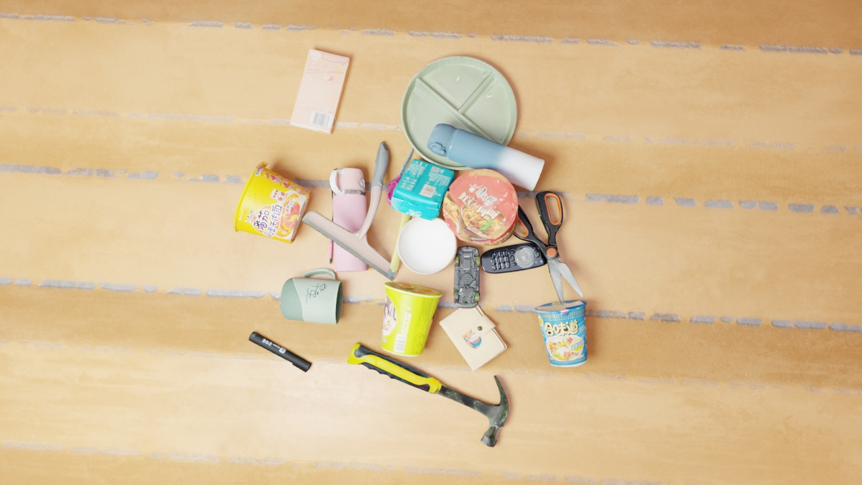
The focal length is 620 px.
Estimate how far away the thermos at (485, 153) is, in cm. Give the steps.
Edges: (430, 135), (540, 177)
True span across the line of sight ~ 22.3 cm
Span in pixels = sqrt((540 - 430)**2 + (177 - 135)**2) = 118 px
Depth = focal length * true span / span in pixels = 620 * 22.3 / 118 = 117.2 cm
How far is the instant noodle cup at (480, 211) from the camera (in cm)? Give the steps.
Edges: (441, 207), (518, 207)
True span across the line of sight ~ 14.3 cm
Span in pixels = 518 - 441 = 77 px
Depth = focal length * true span / span in pixels = 620 * 14.3 / 77 = 115.1 cm
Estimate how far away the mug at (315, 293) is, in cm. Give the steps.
Edges: (280, 296), (342, 296)
True span across the line of sight ~ 12.0 cm
Span in pixels = 342 - 280 = 62 px
Depth = focal length * true span / span in pixels = 620 * 12.0 / 62 = 120.0 cm
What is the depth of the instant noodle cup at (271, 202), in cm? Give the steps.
Edges: (264, 162), (237, 231)
True span across the line of sight ~ 14.1 cm
Span in pixels = sqrt((264 - 237)**2 + (231 - 162)**2) = 74 px
Depth = focal length * true span / span in pixels = 620 * 14.1 / 74 = 118.1 cm
